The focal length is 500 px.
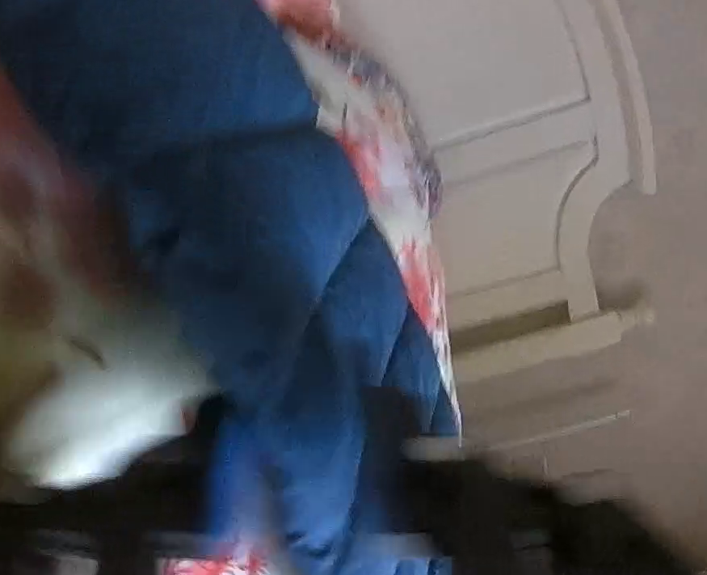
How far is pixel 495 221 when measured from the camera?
1094 millimetres

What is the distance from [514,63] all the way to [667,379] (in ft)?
2.80

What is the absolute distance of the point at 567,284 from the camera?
1.07 meters

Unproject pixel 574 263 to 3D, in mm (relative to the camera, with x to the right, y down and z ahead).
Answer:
(506, -46, 1060)

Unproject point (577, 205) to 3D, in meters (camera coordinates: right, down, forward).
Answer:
(0.511, -0.174, 1.044)

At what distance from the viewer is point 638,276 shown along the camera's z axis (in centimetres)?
105.1

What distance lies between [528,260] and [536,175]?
192 mm

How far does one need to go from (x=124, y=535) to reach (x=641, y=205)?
1.22m

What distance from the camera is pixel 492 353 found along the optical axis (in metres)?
1.13

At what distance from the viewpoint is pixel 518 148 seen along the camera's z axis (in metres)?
1.06

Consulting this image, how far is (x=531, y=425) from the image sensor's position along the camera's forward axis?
1.16 m

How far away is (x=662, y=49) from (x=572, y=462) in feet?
3.45

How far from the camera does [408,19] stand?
1.07 meters

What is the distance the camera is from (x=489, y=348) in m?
1.13

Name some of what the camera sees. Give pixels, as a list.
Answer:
- blue jacket [165, 90]
